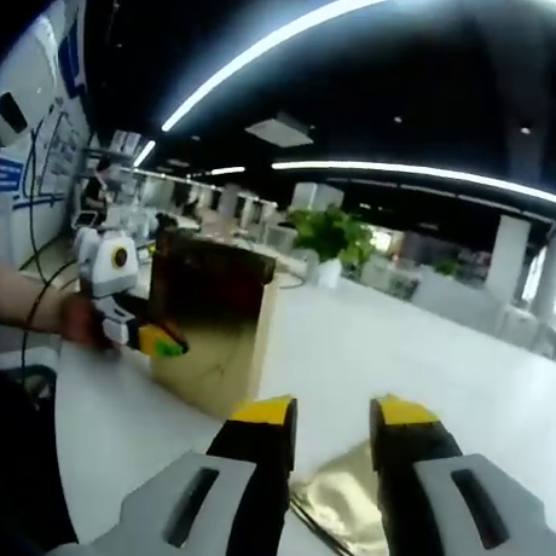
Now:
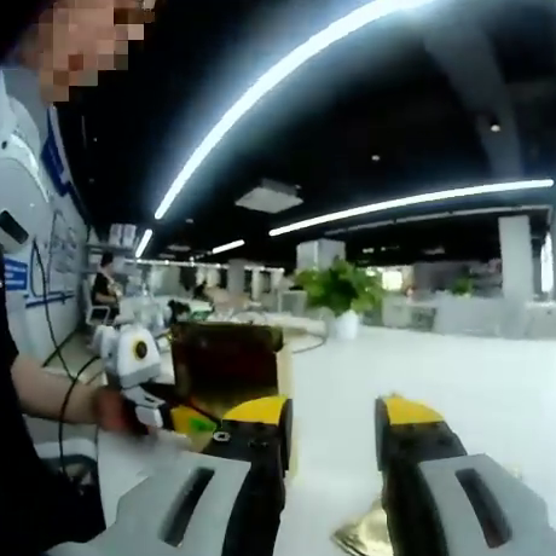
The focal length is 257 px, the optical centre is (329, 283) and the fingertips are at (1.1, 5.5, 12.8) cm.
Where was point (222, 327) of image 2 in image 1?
[213, 247]
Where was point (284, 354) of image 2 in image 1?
[272, 288]
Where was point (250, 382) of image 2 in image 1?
[231, 310]
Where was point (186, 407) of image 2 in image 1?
[156, 327]
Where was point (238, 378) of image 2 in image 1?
[218, 304]
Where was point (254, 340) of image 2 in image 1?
[245, 266]
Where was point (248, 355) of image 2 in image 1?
[234, 282]
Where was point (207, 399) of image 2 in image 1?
[179, 321]
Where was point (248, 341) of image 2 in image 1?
[238, 266]
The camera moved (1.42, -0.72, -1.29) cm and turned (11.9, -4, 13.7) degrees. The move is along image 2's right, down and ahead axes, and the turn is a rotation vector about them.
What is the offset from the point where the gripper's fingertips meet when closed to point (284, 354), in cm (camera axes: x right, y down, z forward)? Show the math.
Same point in image 1: (272, 288)
Lens distortion: too large to triangulate
Depth ~ 21.2 cm
Right of the camera ~ -3.8 cm
Down from the camera ~ 6.2 cm
Offset = (right, down, depth) - fingertips = (-3.8, 6.2, 21.2) - (1.1, 5.5, 12.8) = (-4.9, 0.7, 8.4) cm
Between the fingers? no
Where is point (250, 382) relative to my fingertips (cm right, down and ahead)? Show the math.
Same point in image 1: (231, 310)
Lens distortion: too large to triangulate
Depth ~ 20.7 cm
Right of the camera ~ -6.9 cm
Down from the camera ~ 8.8 cm
Offset = (right, down, depth) - fingertips = (-6.9, 8.8, 20.7) - (1.1, 5.5, 12.8) = (-8.0, 3.3, 7.9) cm
Between the fingers? no
